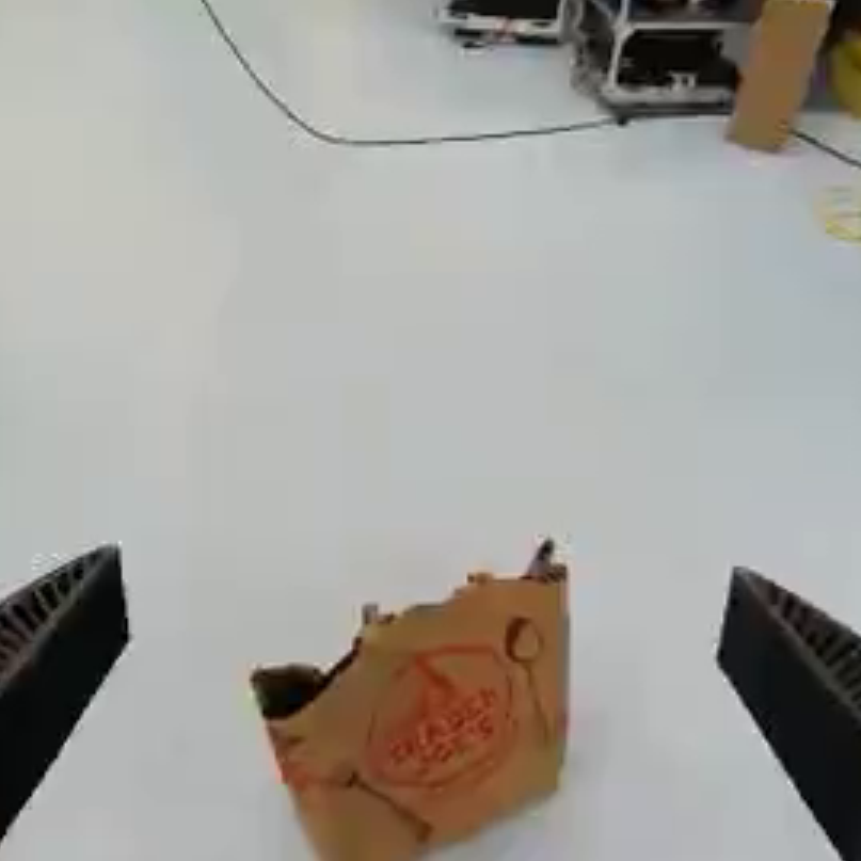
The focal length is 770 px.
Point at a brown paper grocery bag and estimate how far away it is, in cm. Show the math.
Location: (436, 731)
Endpoints: (286, 783), (568, 661)
Apparent span = √((568 − 286)² + (783 − 661)²) = 307 px
Real span ≈ 33.6 cm
Distance = focal length × real span / apparent span = 770 × 33.6 / 307 = 84.3 cm
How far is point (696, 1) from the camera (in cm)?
275.1
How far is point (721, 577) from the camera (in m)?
1.22
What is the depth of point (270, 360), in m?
1.63
